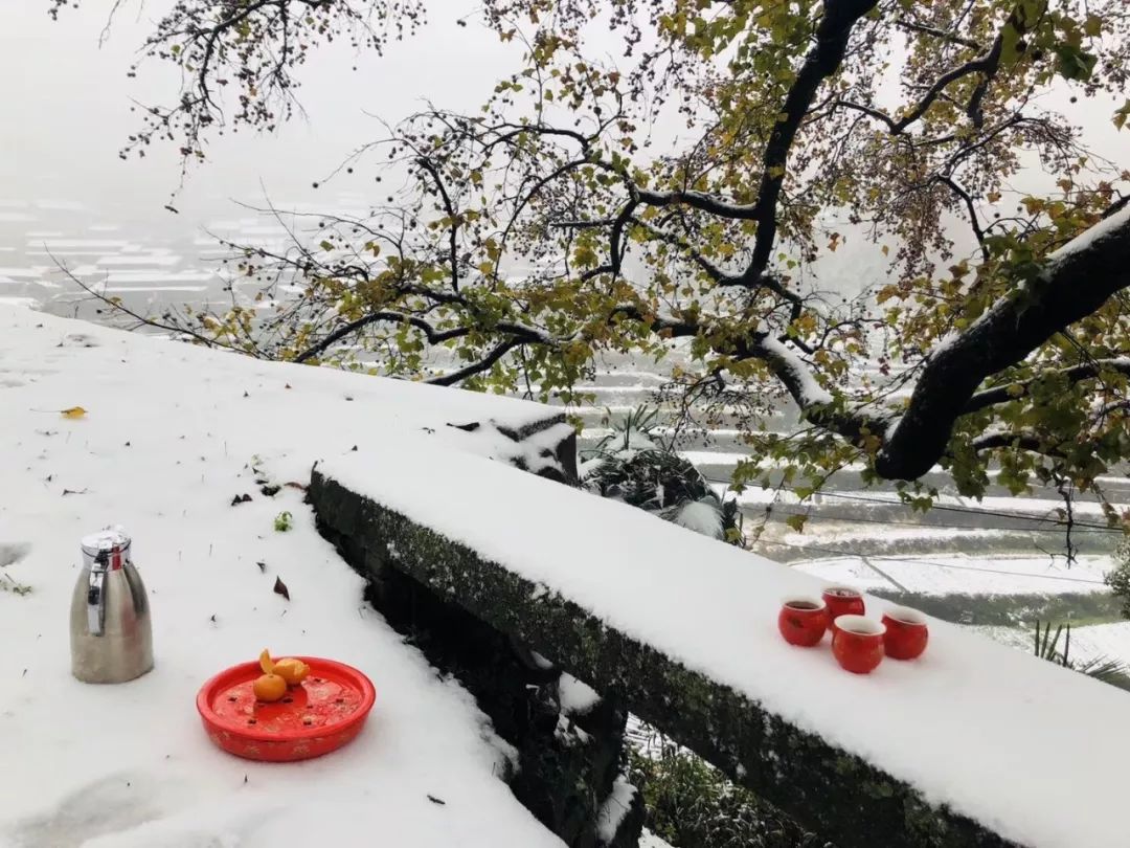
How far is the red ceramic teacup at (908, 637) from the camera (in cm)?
145.9
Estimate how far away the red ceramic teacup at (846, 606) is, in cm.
154.8
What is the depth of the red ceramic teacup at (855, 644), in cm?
139.1
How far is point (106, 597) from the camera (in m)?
1.665
